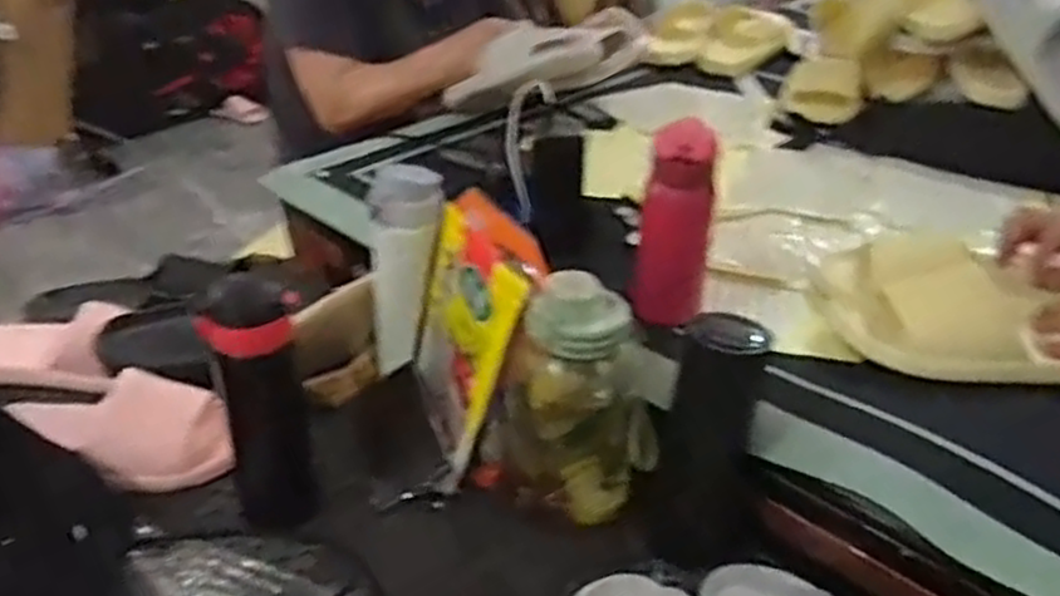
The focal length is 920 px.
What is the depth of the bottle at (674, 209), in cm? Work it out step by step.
Opposite edges: (690, 117), (660, 328)
Actual size ≈ 19.2 cm
Apparent size = √((690 − 660)² + (328 − 117)²) = 213 px
Distance from the camera = focal length × actual size ÷ apparent size = 920 × 19.2 ÷ 213 = 82.9 cm
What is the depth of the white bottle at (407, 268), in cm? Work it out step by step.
Opposite edges: (424, 166), (382, 377)
Actual size ≈ 20.9 cm
Apparent size = √((424 − 382)² + (377 − 166)²) = 215 px
Distance from the camera = focal length × actual size ÷ apparent size = 920 × 20.9 ÷ 215 = 89.4 cm
